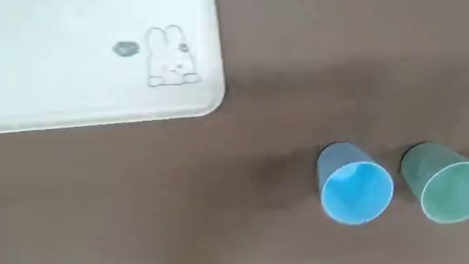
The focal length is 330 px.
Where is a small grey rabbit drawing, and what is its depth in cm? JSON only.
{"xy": [172, 58], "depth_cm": 36.3}
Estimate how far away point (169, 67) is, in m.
0.367
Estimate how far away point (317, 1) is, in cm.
34.1
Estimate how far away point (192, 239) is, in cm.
47.4
